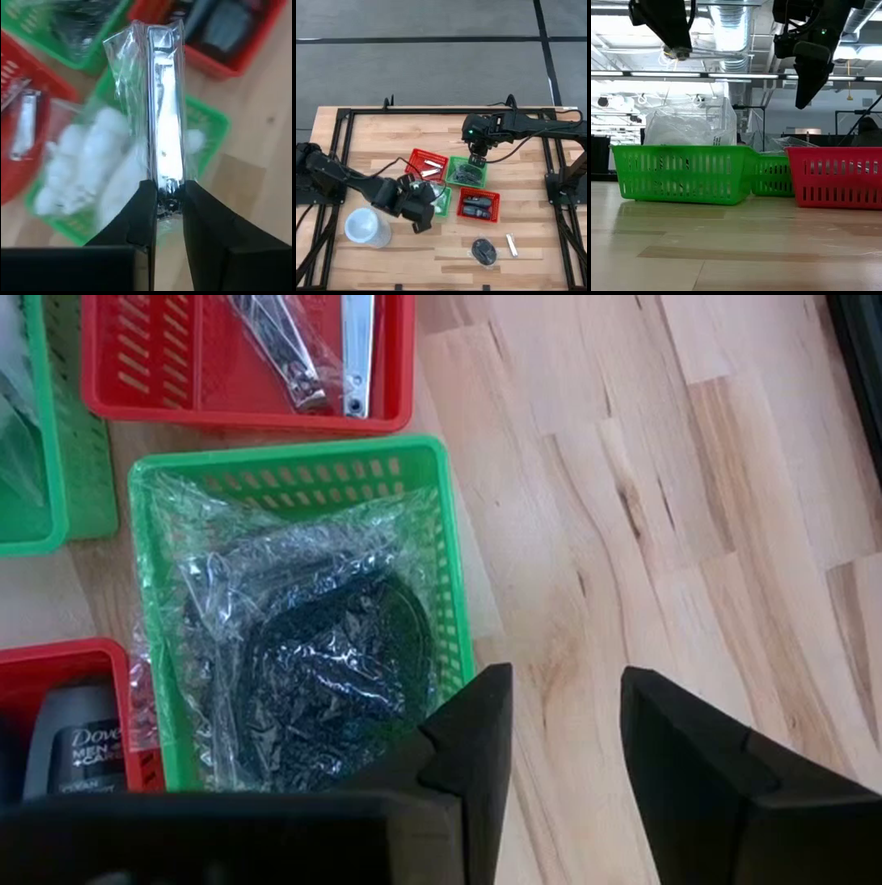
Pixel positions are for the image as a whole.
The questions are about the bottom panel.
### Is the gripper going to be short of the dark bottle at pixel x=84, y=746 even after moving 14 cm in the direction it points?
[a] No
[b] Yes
a

